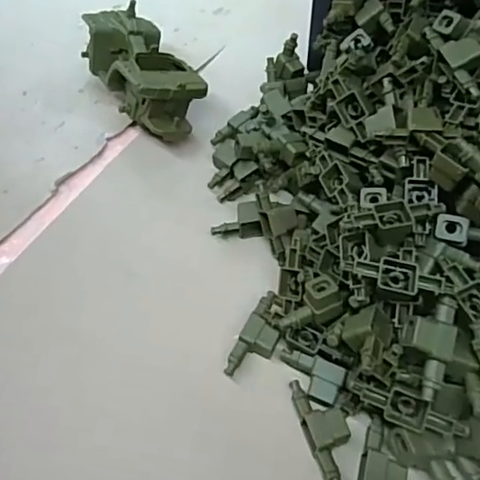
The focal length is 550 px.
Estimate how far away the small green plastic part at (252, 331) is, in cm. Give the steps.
Opposite edges: (272, 292), (231, 377)
Physical span ≈ 6.7 cm
Span in the image = √((272 − 231)² + (377 − 292)²) = 94 px
Distance = focal length × physical span ÷ span in the image = 550 × 6.7 ÷ 94 = 39.2 cm
